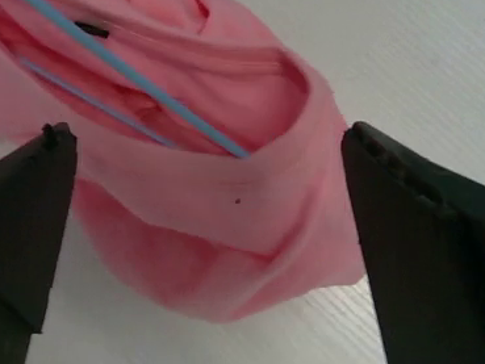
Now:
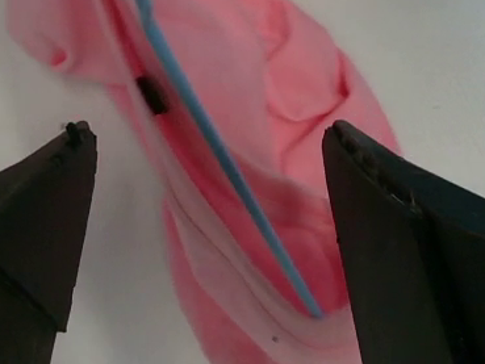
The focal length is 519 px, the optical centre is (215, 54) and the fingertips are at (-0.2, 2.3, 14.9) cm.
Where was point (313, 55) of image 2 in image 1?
out of view
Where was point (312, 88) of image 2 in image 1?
[174, 22]
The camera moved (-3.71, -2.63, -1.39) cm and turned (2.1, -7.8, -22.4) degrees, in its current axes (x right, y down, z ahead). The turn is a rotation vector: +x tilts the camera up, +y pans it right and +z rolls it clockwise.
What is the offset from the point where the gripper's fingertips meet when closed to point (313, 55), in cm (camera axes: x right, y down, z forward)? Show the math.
Same point in image 1: out of view, so can't triangulate
Depth by eye ≈ 30.3 cm
Right of the camera = (x - centre x) · depth / focal length = (313 - 215) · 30.3 / 519 = 5.7 cm
Down from the camera = (y - centre y) · depth / focal length = (55 - 54) · 30.3 / 519 = 0.1 cm
Offset = (right, down, depth) - fingertips = (5.7, 0.1, 30.3) - (-0.2, 2.3, 14.9) = (5.9, -2.2, 15.4) cm
Would the fingertips close on that exact spot? no
